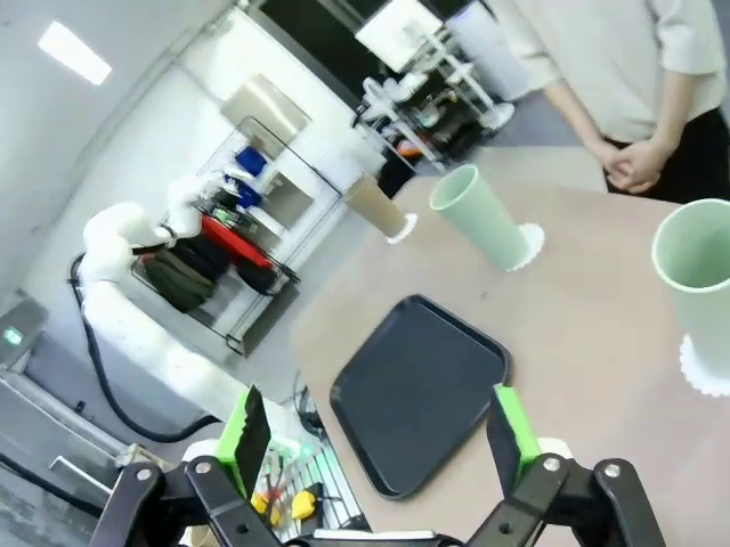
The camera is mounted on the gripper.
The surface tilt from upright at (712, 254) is 6°.
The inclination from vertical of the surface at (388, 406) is 89°.
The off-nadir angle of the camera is 66°.
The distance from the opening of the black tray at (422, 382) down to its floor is 0.013 metres.
